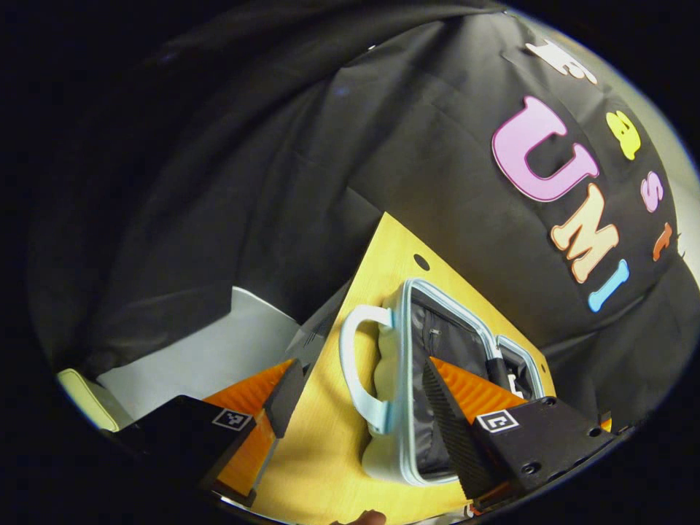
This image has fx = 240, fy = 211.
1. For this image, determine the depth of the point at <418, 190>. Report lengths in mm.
609 millimetres
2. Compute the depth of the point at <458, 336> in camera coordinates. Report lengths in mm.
325 millimetres
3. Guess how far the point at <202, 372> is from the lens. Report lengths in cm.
61 centimetres
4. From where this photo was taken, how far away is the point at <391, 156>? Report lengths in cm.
57 centimetres
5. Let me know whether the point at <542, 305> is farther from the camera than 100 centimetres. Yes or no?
no
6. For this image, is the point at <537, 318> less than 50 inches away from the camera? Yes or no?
yes
